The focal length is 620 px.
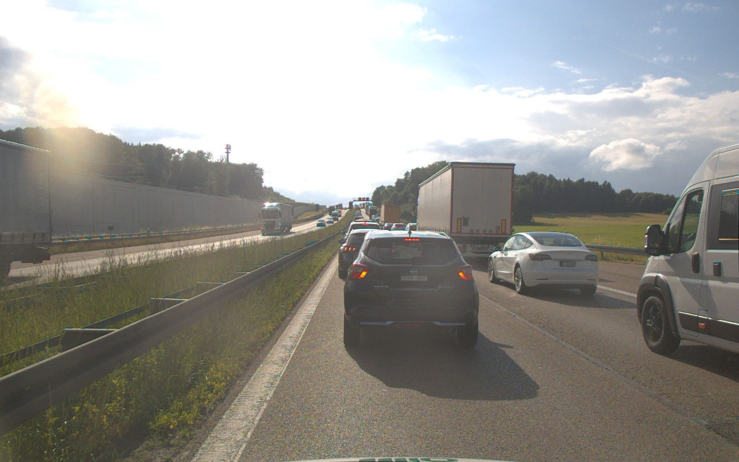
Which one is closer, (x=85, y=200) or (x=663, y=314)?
(x=663, y=314)

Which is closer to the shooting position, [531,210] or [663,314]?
[663,314]

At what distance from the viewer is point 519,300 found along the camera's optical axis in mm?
13407

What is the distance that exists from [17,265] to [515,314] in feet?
51.9

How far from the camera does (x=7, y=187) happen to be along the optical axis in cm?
1857

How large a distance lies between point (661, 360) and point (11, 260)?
18.7 metres

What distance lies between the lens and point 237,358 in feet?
22.3

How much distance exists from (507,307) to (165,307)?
24.1 feet

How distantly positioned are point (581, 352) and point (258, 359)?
13.2 feet

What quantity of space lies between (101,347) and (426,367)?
3610mm

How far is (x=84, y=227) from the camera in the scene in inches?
2212

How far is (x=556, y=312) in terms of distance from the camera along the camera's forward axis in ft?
37.5

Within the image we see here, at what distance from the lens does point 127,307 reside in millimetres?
7015

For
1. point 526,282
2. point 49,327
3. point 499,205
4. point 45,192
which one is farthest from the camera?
point 499,205

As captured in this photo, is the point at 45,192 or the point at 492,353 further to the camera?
the point at 45,192

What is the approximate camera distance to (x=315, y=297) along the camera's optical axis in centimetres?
1349

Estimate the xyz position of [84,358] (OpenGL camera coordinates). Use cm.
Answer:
(-189, -81, -404)

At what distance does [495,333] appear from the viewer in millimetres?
9090

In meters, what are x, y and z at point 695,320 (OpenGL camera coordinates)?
(3.66, -1.01, -7.11)

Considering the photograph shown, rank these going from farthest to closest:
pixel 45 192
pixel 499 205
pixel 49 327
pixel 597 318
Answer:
pixel 499 205, pixel 45 192, pixel 597 318, pixel 49 327

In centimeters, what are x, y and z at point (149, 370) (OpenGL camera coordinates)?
(-200, -121, -551)

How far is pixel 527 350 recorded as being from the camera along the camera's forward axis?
25.9ft

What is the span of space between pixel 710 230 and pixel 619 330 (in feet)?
10.3
